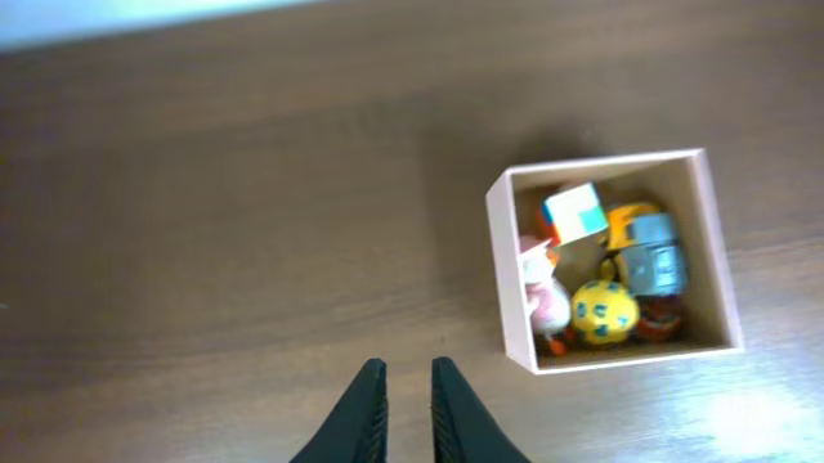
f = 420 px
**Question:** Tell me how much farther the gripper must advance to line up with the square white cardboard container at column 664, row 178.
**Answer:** about 0.341 m

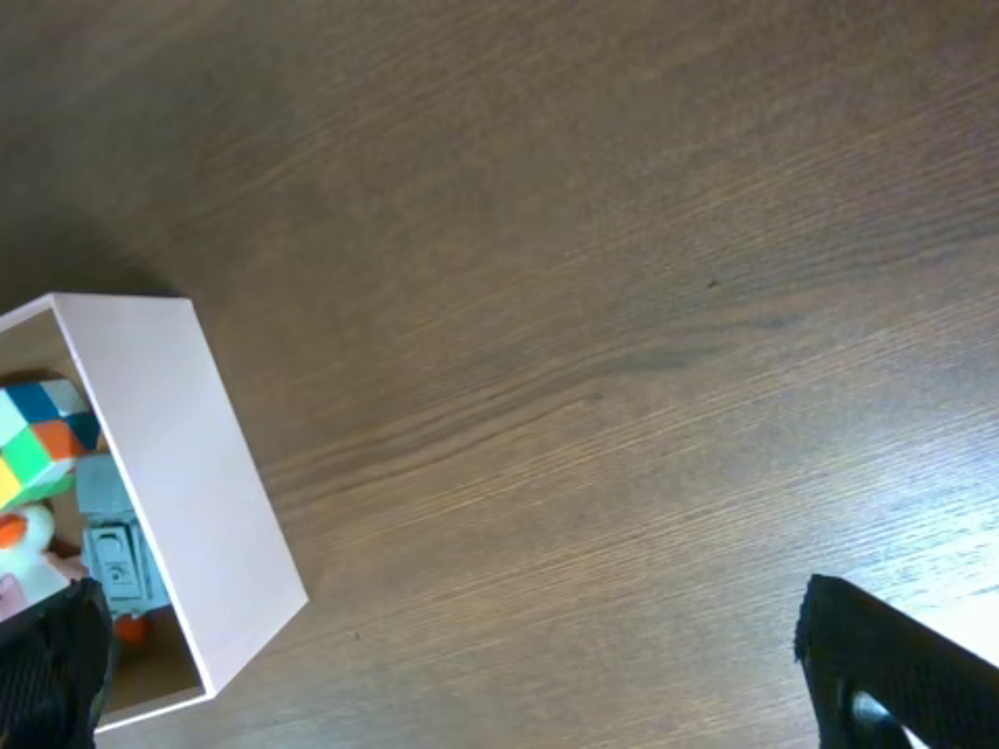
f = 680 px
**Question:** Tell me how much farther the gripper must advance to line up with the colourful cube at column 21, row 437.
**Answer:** about 0.235 m

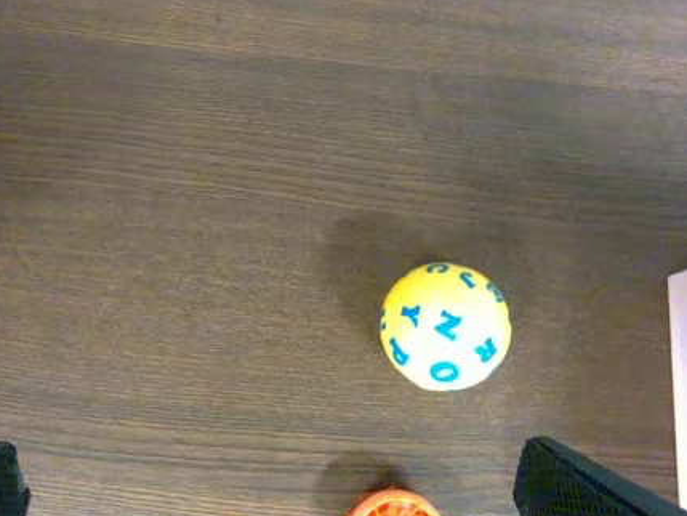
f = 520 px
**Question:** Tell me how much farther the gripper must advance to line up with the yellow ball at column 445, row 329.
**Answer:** about 0.140 m

